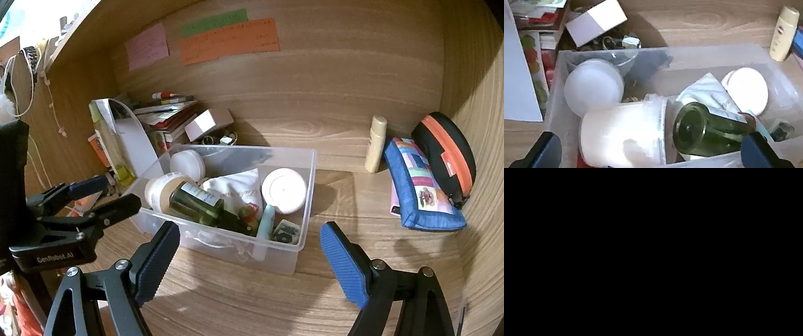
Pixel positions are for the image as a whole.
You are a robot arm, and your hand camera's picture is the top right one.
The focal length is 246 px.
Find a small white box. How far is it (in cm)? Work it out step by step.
Pixel: (597, 19)
Endpoints: (570, 36), (621, 7)
Size in pixels = √((621 − 570)² + (36 − 7)²) = 59 px
Physical size ≈ 7.1 cm
Distance from the camera = focal length × physical size / size in pixels = 246 × 7.1 / 59 = 29.6 cm
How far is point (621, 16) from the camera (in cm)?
29.0
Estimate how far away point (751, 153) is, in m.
0.098
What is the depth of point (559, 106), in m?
0.218
